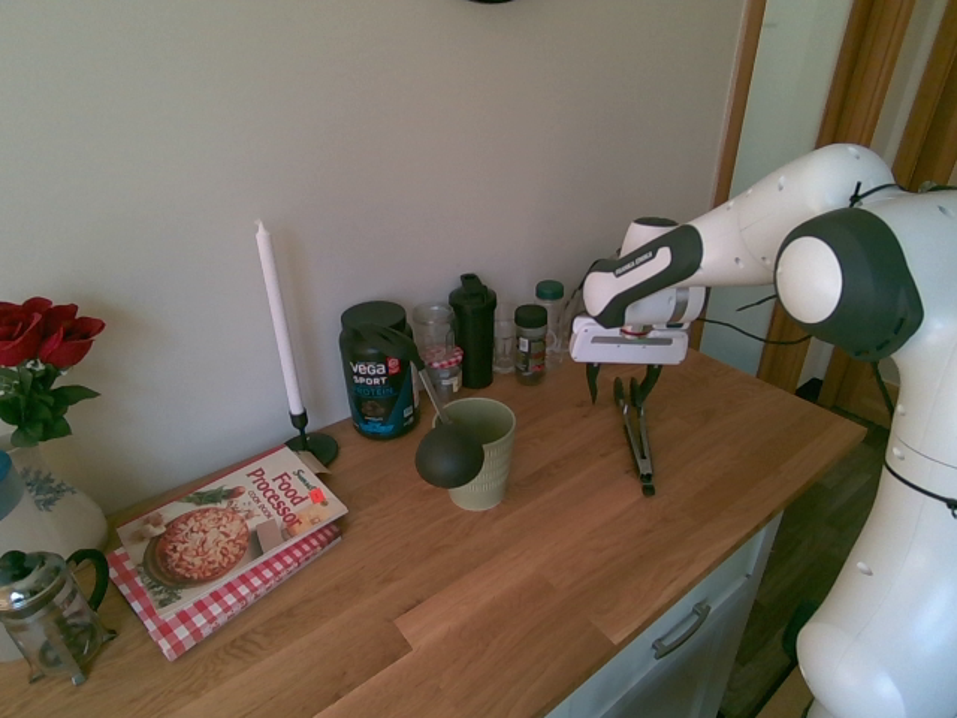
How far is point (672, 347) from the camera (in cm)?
100.4
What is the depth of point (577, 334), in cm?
99.1
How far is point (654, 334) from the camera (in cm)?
98.5
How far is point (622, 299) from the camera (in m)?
0.78
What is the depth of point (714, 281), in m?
0.67
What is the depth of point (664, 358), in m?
1.02
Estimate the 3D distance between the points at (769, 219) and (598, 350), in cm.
46.7
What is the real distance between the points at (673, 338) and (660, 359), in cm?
4.4
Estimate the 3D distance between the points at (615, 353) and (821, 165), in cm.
52.3
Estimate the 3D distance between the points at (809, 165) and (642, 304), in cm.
31.3
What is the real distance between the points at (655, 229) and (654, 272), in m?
0.19
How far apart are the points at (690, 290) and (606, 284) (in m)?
0.12
